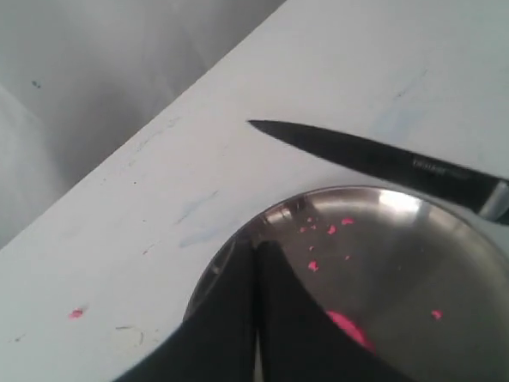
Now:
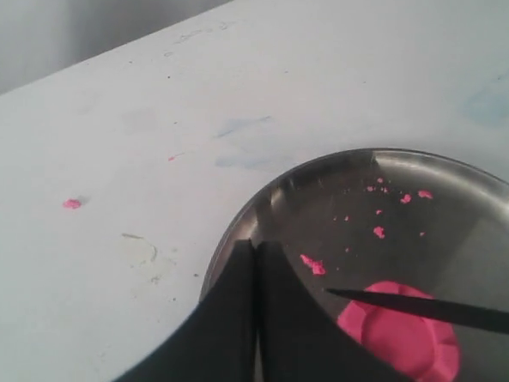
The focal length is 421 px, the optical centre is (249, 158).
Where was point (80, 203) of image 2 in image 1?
[81, 311]
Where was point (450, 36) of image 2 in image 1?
[355, 71]
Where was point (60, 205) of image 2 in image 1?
[66, 318]
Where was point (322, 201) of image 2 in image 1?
hidden
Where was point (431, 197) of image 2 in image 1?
[352, 222]
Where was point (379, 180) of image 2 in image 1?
[309, 220]
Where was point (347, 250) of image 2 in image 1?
hidden
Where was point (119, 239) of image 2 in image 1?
[114, 333]
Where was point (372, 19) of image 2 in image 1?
[290, 76]
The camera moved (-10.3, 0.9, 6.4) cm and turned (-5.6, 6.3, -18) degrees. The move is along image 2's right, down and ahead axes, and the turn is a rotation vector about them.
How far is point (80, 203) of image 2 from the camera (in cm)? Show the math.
In image 1: (81, 311)
Lens distortion: small
Without the rotation = (81, 311) rotated by (5.6, -6.3, 18) degrees = (-5, 206)
Shift in x = -5 - 80 = -85 px
Pixels from centre = -5 - 249 = -254 px
Depth = (focal length × move right - pixels from centre × move ahead) / shift = (421 × (-10.3) - (-254) × 6.4) / (-85) = (-4336.3 - (-1625.6)) / (-85) = -2710.7 / (-85) = 31.9 cm
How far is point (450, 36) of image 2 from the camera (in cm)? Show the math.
In image 1: (355, 71)
Lens distortion: small
Without the rotation = (355, 71) rotated by (5.6, -6.3, 18) degrees = (337, 61)
Shift in x = 337 - 450 = -113 px
Pixels from centre = 337 - 249 = 88 px
Depth = (focal length × move right - pixels from centre × move ahead) / shift = (421 × (-10.3) - 88 × 6.4) / (-113) = (-4336.3 - 563.2) / (-113) = -4899.5 / (-113) = 43.4 cm
